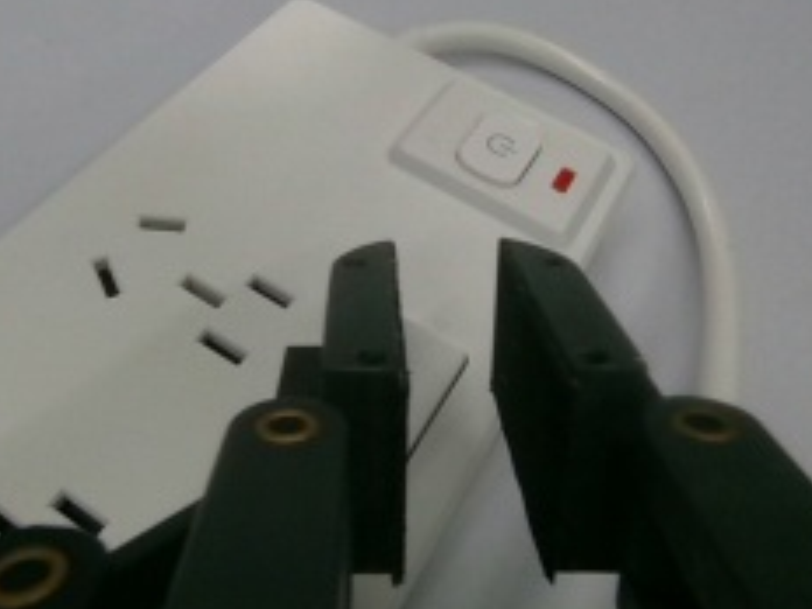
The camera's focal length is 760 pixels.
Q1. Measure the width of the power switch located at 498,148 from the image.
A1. I'd estimate 0.5 inches.

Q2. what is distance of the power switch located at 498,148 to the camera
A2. It's roughly 5.8 inches from the lens.

